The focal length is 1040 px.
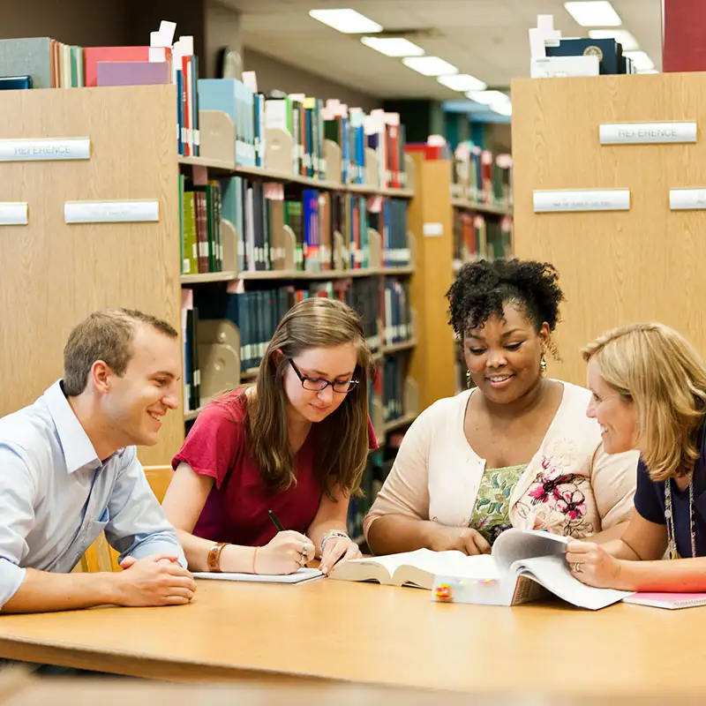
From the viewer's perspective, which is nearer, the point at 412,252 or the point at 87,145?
the point at 87,145

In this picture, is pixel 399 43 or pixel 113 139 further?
pixel 399 43

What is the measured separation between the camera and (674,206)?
10.5ft

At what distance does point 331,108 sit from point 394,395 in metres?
1.89

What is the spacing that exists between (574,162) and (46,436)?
2004 millimetres

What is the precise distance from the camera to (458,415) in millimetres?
2580

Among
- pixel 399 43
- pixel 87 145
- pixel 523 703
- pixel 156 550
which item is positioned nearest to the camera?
pixel 523 703

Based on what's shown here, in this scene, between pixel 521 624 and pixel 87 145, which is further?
pixel 87 145

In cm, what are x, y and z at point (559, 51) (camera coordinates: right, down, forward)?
(67, -97, 334)

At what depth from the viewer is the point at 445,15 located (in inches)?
325

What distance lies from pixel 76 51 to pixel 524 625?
8.46 feet

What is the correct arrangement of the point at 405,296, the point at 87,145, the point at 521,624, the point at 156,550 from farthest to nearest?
the point at 405,296 → the point at 87,145 → the point at 156,550 → the point at 521,624

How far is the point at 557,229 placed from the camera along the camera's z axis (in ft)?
10.7

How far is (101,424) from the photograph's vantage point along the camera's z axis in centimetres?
193

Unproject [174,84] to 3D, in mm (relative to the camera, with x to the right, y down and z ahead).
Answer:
(-562, -846, 3271)

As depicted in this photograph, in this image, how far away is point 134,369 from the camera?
6.38 ft

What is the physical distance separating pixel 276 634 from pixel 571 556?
0.55 metres

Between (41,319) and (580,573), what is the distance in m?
2.05

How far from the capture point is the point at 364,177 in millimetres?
6109

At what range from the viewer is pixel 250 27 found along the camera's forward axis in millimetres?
8383

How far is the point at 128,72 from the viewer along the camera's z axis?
3.36 metres

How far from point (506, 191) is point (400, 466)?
26.1 feet

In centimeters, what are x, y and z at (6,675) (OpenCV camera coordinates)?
(-12, 11, 36)
